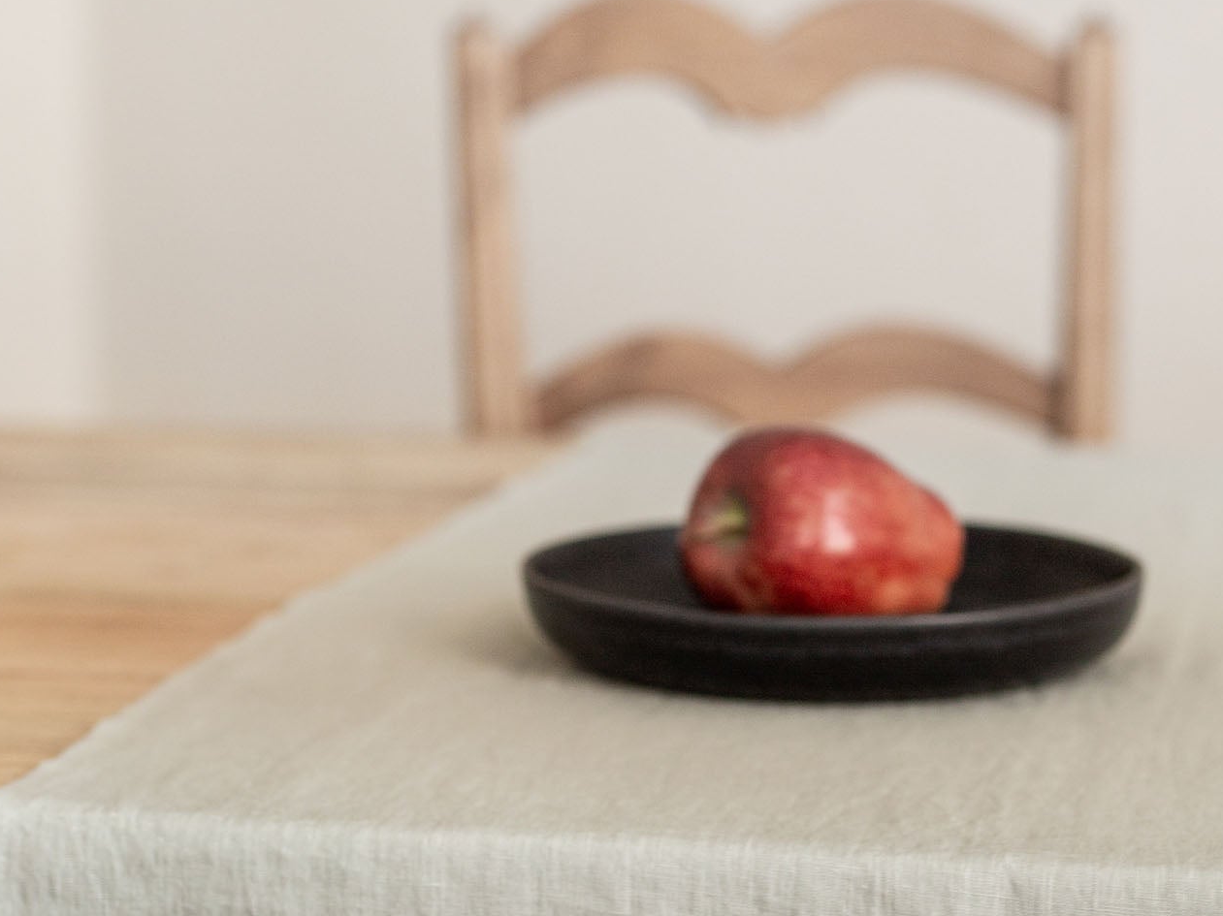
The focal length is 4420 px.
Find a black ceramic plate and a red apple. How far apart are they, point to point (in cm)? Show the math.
Black ceramic plate: pixel (832, 658), depth ≈ 143.1 cm
Red apple: pixel (815, 530), depth ≈ 146.8 cm
Difference across the image ≈ 4.4 cm
Depth difference = 146.8 - 143.1 = 3.7 cm
Distance = sqrt(difference across the image^2 + depth difference^2) = sqrt(4.4^2 + 3.7^2) = 5.7 cm
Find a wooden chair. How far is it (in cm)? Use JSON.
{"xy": [992, 382], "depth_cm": 229.1}
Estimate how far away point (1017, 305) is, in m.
3.064
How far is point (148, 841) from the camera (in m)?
1.308
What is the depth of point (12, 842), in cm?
131.3
